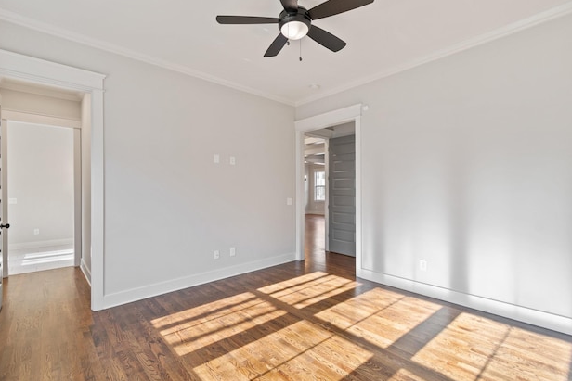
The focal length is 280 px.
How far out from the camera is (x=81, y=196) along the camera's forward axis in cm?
488

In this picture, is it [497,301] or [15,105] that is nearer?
[497,301]

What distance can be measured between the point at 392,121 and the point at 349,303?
7.96 ft

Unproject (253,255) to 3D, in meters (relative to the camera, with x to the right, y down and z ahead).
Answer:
(-0.54, 1.06, 4.56)

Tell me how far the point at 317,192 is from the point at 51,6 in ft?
43.5

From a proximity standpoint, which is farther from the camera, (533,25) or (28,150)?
(28,150)

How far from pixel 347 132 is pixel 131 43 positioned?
3.93 metres

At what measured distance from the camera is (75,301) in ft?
10.9

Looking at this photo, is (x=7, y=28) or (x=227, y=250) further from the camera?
(x=227, y=250)

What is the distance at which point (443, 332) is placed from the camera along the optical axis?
261cm

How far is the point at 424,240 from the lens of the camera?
3512 mm

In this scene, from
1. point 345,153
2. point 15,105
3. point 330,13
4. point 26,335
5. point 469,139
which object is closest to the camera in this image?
point 330,13

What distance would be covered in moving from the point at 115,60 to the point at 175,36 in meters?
0.84

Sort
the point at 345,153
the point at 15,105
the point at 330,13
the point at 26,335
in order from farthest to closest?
the point at 345,153 > the point at 15,105 > the point at 26,335 > the point at 330,13

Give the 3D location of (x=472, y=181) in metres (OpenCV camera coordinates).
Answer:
(2.07, -0.10, 3.12)

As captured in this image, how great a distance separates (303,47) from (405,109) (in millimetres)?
1567

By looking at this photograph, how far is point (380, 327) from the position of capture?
2.70 m

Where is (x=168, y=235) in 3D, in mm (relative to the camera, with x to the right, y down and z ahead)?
(-1524, 588, 3613)

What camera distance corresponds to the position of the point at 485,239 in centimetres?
304

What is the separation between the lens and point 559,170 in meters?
2.61

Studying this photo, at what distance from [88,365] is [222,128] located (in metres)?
3.09

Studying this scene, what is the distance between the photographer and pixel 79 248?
4864 mm

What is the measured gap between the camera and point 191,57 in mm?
3432
